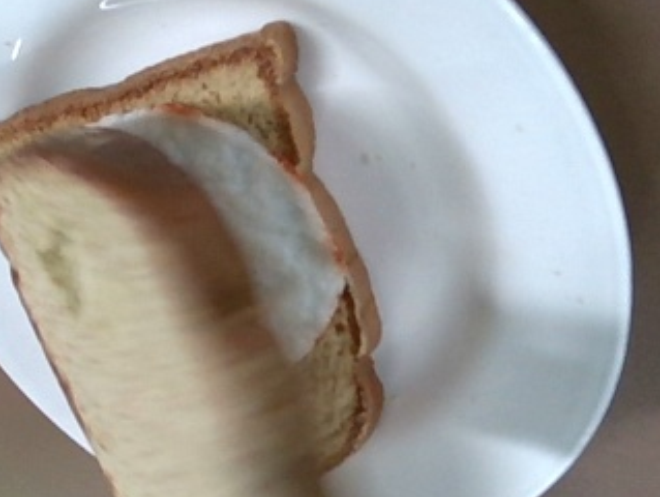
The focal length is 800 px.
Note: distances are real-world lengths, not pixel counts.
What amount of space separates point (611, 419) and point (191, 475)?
0.125 m

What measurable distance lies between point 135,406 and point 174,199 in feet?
0.179

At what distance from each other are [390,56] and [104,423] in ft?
0.384

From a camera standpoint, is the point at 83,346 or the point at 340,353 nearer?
the point at 83,346

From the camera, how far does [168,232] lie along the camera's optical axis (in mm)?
182

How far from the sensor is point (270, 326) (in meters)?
0.202

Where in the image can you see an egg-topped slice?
(270, 222)

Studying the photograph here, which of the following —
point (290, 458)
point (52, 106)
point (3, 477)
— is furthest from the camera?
point (3, 477)

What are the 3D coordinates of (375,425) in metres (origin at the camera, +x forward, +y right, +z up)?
(0.247, 0.013, -0.054)

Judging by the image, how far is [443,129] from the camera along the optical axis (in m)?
0.200

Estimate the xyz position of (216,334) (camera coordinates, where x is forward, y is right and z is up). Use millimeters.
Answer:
(191, -28, -21)

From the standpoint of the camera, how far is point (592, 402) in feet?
0.665

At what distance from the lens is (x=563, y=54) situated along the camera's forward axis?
0.198 meters

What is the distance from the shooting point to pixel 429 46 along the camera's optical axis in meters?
0.181

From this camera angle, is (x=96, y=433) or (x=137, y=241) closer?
(x=137, y=241)

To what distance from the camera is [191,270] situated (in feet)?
0.611

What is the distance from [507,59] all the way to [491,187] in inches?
1.41

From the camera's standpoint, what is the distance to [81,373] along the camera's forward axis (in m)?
0.200
